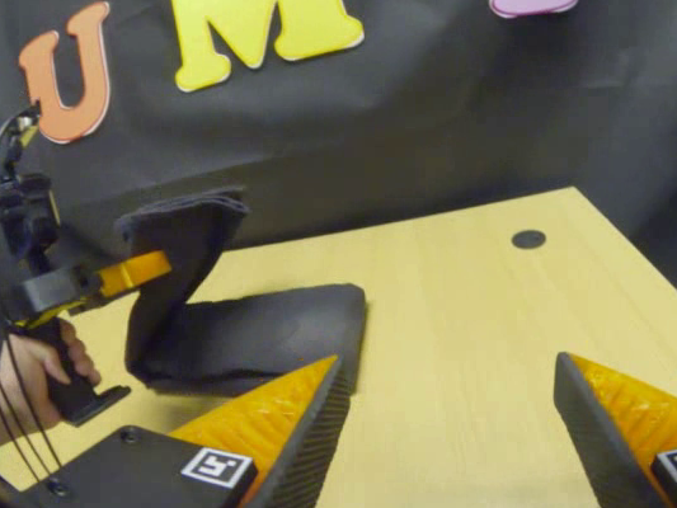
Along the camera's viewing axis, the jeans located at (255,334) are 50.8cm out.
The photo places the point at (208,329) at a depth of 54.6cm.
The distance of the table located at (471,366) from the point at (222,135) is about 57.3cm.
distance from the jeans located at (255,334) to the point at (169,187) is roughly 41.8cm
